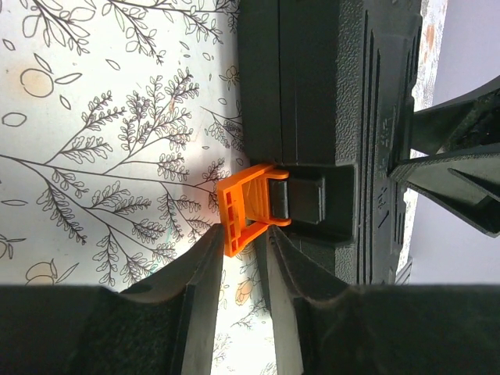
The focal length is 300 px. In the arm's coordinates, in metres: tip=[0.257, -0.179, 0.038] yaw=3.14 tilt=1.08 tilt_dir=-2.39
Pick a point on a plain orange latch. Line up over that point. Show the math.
Plain orange latch: at (244, 191)
Where the gripper would land: (233, 226)
Error right in the picture: about 0.017 m
Error up in the picture: about 0.014 m
Picture right, in the arm's axes = (cos(yaw), sin(yaw)) = (cos(3.14), sin(3.14)) = (-1.000, 0.002)
Picture up, in the arm's axes = (-sin(yaw), cos(yaw)) = (-0.002, -1.000)
Move = error right * picture right + error up * picture up = 0.017 * (-1.000, 0.002) + 0.014 * (-0.002, -1.000) = (-0.017, -0.014) m
New position = tip + move = (0.257, -0.179) + (-0.017, -0.014) = (0.240, -0.193) m
Distance to move = sqrt((-0.017)^2 + (-0.014)^2) = 0.022 m
Lined up before the move (within 0.02 m)? 0.022 >= 0.02, so no
